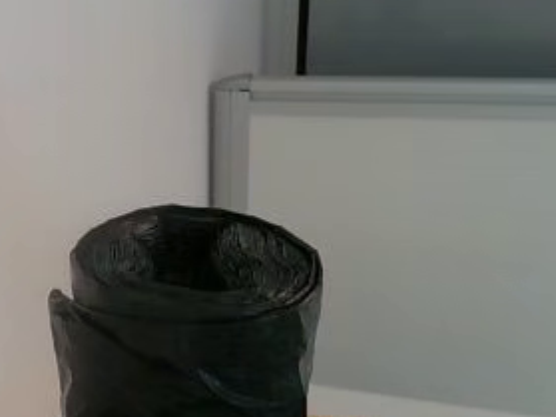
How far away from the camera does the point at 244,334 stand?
0.408ft

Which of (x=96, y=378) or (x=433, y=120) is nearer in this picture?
(x=96, y=378)

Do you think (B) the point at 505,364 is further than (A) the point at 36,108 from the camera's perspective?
Yes

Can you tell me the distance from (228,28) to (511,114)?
299 mm

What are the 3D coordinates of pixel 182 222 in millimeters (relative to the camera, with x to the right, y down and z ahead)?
(-19, 3, 153)

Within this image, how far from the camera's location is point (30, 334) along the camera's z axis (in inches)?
16.73

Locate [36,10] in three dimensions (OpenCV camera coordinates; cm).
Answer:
(-12.0, -9.8, 38.6)

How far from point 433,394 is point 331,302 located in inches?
5.85

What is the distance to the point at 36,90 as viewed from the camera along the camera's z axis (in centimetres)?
39.7

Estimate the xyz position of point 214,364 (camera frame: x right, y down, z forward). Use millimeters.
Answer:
(-10, 25, 125)

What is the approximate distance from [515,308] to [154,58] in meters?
0.459

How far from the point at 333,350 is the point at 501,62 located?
0.499 metres

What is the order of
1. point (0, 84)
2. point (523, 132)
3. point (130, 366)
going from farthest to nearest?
point (523, 132) > point (0, 84) > point (130, 366)

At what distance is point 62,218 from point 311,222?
40.9 centimetres

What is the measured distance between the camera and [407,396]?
34.06 inches

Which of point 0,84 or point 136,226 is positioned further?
point 0,84

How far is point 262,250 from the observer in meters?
0.150

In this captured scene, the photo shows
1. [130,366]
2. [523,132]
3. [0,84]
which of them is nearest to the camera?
[130,366]

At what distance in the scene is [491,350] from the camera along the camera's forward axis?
0.845m

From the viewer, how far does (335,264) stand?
2.745 feet

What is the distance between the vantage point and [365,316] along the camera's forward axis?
847mm

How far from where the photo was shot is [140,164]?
595mm

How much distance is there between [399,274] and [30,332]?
48.4cm
